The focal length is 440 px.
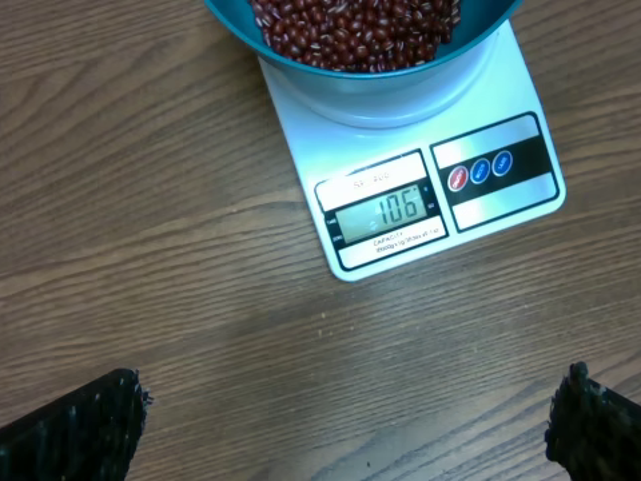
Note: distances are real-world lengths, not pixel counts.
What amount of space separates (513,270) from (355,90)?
0.151m

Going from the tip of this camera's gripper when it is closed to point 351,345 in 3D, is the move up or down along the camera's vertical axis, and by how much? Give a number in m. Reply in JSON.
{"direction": "down", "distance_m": 0.032}

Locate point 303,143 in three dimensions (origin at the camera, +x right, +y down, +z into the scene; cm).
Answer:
(-0.9, -5.8, 26.0)

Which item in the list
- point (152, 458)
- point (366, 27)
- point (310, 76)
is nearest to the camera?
point (310, 76)

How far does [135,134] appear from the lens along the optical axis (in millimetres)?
292

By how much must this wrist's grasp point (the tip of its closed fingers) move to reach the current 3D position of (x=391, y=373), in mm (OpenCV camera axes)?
(38, 49, 175)

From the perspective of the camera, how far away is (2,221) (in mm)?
296

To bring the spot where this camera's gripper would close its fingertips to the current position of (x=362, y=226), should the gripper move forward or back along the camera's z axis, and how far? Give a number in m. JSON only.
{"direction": "forward", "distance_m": 0.164}

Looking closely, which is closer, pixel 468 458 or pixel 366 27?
pixel 366 27

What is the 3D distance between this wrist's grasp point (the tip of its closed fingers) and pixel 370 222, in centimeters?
17.2

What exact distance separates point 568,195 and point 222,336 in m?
0.239

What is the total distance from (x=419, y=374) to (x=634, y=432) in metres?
0.210

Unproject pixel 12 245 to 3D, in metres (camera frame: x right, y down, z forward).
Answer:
(-0.197, 0.003, 0.294)

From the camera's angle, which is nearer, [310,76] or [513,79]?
[310,76]

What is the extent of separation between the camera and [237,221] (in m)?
0.283

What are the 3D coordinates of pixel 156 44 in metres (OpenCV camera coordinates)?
(-0.107, -0.129, 0.295)

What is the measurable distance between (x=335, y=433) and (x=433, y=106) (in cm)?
20.7

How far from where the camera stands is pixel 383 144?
256 mm

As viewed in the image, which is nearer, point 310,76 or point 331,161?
point 310,76

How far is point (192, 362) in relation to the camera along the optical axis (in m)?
0.280

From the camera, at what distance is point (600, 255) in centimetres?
26.4

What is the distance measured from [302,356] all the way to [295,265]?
5.7cm

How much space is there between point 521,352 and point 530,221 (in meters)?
0.084

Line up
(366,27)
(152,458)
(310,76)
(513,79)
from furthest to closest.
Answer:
(152,458) → (513,79) → (366,27) → (310,76)

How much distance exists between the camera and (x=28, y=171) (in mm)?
296

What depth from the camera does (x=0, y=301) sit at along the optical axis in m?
0.292

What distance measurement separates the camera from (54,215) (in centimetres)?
29.3
